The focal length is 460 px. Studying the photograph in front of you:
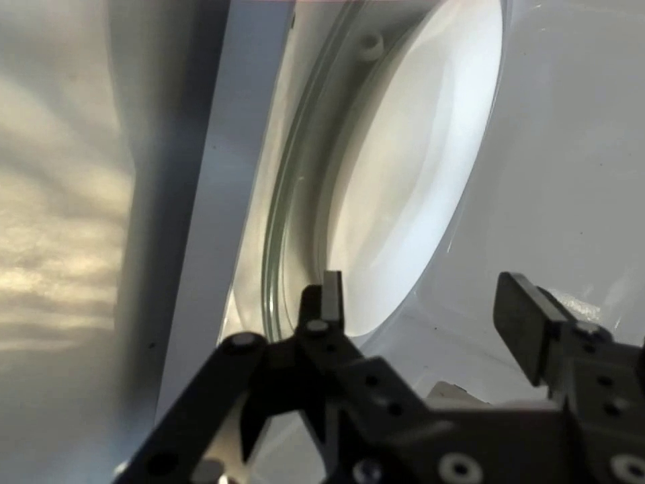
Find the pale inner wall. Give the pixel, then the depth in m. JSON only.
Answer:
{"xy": [633, 168], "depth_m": 0.335}

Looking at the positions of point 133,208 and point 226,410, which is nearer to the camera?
point 226,410

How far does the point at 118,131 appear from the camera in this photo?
0.528 feet

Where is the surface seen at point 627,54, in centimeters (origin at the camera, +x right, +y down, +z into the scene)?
(21.6, -13.3, 32.2)

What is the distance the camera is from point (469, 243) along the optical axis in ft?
1.333

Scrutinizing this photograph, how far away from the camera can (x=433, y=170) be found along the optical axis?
0.297 m

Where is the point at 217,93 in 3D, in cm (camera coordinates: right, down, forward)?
(-3.9, -5.5, 17.0)

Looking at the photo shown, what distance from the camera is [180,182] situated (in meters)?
0.193

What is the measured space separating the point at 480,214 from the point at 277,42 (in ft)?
0.963

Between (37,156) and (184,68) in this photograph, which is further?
(184,68)

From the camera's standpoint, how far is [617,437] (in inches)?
2.96

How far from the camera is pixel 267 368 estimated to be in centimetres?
11.5

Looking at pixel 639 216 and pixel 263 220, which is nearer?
pixel 263 220

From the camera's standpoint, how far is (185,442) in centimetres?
8.4

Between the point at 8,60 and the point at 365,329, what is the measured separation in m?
0.201

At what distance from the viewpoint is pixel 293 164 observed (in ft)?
0.570

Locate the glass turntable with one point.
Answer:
(277, 234)

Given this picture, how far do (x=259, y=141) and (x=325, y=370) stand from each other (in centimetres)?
9.1

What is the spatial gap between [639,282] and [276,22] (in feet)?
1.091

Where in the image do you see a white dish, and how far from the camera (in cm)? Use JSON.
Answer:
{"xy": [418, 160], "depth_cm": 27.8}
